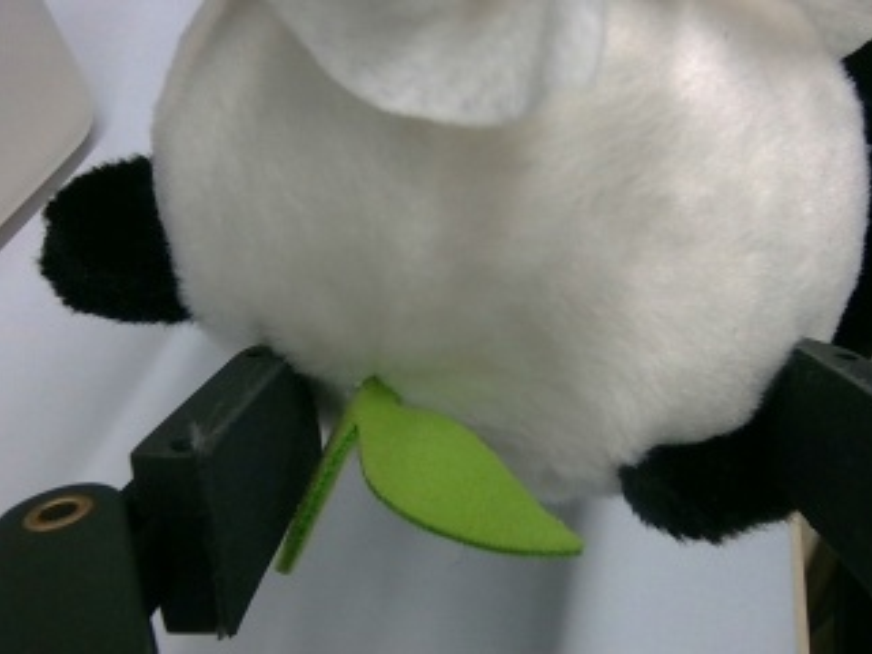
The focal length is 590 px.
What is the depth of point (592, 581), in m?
0.182
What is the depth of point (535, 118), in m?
0.061
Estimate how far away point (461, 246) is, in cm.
6.6
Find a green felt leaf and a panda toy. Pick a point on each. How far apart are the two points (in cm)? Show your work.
Green felt leaf: pixel (437, 475), depth ≈ 7.0 cm
Panda toy: pixel (505, 200), depth ≈ 6.4 cm
Gap in the image plane ≈ 3.2 cm
Depth gap = 7.0 - 6.4 = 0.6 cm
Distance = √(gap in the image plane² + depth gap²) = √(3.2² + 0.6²) = 3.3 cm
